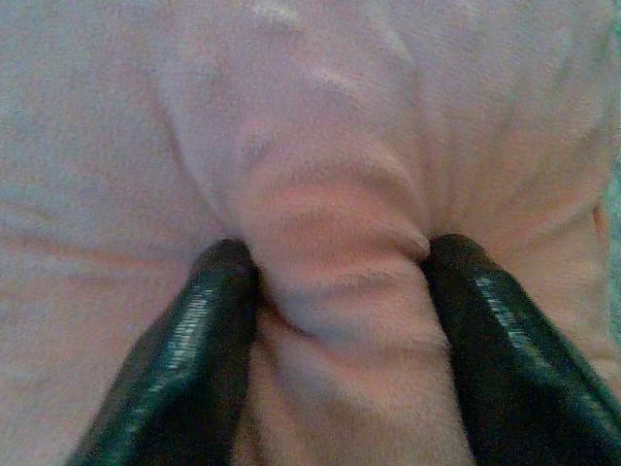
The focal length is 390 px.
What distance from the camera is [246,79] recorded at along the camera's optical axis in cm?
8.3

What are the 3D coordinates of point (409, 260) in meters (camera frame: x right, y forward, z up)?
(0.021, 0.084, -0.007)

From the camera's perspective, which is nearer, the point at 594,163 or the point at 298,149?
the point at 298,149

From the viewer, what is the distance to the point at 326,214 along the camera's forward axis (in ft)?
0.255

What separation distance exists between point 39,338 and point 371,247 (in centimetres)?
7.9

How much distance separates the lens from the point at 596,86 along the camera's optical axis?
10.0 centimetres

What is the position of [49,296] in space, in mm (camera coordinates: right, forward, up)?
(-62, 93, -16)

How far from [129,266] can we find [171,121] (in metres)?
0.036

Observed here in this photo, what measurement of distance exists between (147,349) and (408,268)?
5.1cm

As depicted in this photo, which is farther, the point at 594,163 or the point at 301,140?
the point at 594,163

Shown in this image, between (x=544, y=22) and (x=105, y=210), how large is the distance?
0.372 ft

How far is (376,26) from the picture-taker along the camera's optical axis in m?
0.084

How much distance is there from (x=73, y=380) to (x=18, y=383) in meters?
0.011

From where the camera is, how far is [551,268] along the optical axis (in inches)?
4.15

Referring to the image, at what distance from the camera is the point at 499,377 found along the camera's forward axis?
64 mm

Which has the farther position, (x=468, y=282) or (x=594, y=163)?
(x=594, y=163)

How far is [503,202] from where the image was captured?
3.96 inches

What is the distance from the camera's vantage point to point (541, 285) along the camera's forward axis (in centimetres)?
10.4

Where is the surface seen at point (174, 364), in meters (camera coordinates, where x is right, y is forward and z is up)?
(-0.021, 0.060, -0.021)

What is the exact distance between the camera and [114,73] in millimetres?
88
